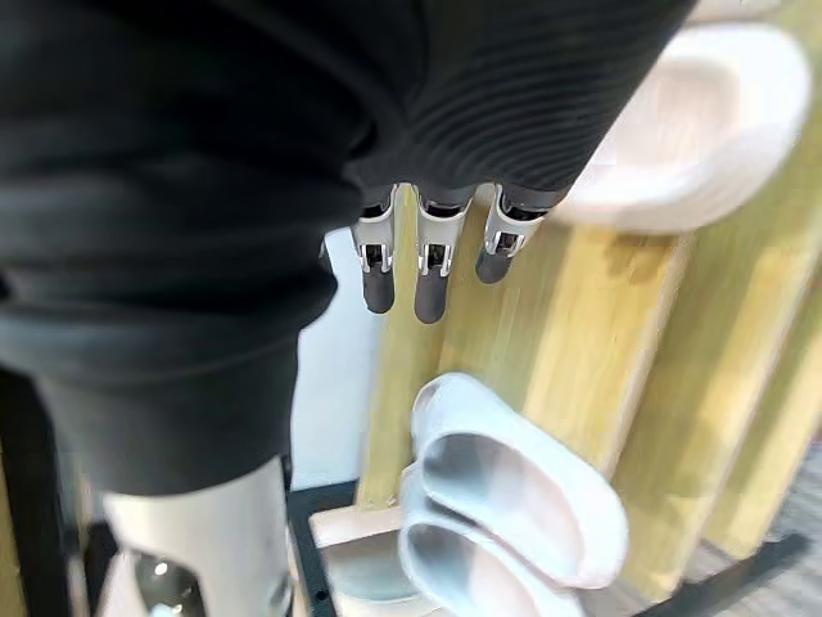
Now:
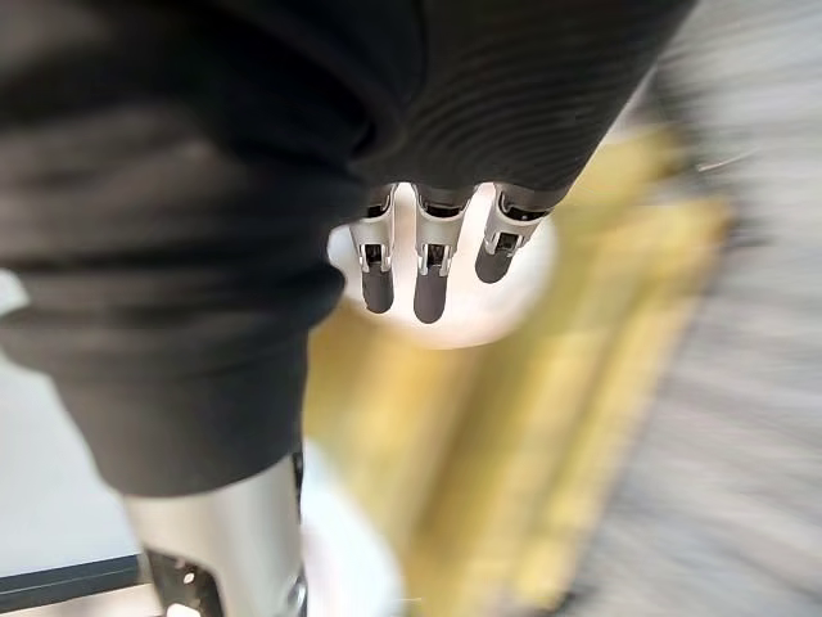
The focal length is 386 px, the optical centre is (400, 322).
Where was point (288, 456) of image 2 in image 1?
on the gripper
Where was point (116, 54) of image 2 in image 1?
on the gripper
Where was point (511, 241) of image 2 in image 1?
on the gripper
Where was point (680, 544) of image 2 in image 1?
out of view
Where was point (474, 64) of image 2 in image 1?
on the gripper
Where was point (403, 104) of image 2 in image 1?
on the gripper
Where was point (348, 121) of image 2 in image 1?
on the gripper
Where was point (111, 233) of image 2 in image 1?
on the gripper
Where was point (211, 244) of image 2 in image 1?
on the gripper
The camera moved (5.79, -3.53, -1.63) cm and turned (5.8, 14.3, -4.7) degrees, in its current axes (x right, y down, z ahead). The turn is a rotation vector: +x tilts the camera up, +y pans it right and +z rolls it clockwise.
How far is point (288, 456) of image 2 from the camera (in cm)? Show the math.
Same point in image 1: it moves with the camera, so can't triangulate
Estimated depth ≈ 6.4 cm
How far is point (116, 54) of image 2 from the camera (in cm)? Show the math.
Same point in image 1: it moves with the camera, so can't triangulate
Estimated depth ≈ 3.4 cm
